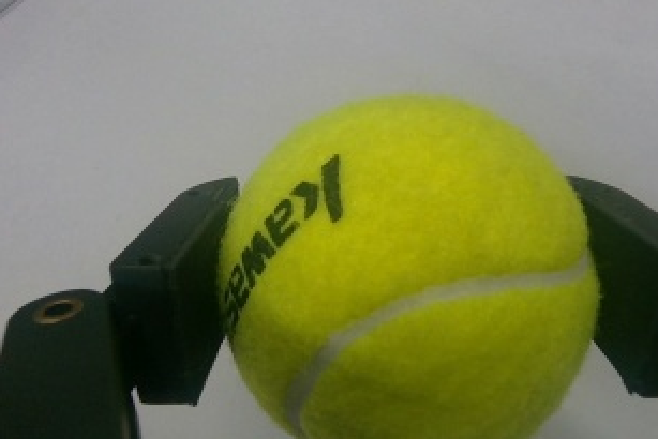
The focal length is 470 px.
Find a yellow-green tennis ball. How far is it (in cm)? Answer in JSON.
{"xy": [410, 283], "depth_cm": 6.1}
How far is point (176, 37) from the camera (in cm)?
27.2
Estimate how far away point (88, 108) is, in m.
0.26
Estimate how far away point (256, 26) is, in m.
0.27
